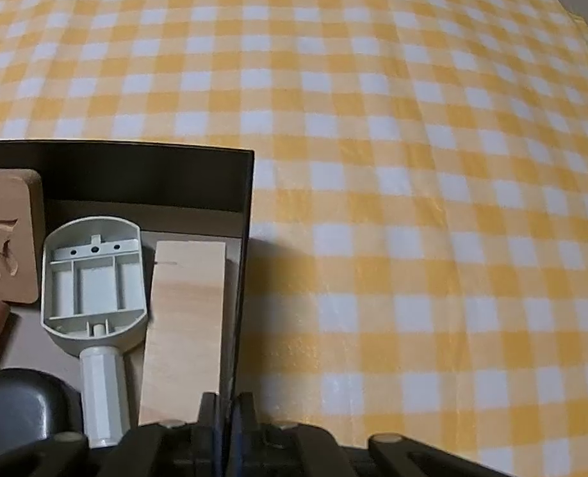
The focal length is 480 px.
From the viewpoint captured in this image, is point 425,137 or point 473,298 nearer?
point 473,298

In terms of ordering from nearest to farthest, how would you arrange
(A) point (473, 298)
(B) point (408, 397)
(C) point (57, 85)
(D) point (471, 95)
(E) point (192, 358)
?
(E) point (192, 358) < (B) point (408, 397) < (A) point (473, 298) < (C) point (57, 85) < (D) point (471, 95)

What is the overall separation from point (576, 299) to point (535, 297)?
33 millimetres

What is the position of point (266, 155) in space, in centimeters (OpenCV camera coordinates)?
(-1.5, -4.7, 26.9)

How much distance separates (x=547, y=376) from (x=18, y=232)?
0.275 m

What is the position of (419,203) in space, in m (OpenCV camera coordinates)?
(0.072, -0.021, 0.265)

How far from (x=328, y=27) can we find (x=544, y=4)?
27.8cm

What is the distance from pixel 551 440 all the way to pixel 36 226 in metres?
0.276

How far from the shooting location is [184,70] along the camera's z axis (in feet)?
0.984

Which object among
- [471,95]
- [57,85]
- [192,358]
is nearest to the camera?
[192,358]

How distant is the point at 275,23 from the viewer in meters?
0.331

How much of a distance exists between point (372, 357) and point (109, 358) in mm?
120

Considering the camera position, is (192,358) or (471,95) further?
(471,95)

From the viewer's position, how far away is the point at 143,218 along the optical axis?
219 millimetres

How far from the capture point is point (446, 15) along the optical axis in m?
0.362

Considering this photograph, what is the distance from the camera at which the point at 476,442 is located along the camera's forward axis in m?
0.204

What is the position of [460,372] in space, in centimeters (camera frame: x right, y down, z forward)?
(8.4, 6.4, 22.0)

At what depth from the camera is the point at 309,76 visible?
305 millimetres

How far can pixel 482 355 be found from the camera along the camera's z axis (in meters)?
0.226

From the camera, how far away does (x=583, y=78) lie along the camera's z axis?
0.367 meters

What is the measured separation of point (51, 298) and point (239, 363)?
0.302 feet

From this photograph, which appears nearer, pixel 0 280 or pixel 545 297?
pixel 0 280

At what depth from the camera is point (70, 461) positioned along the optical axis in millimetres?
68
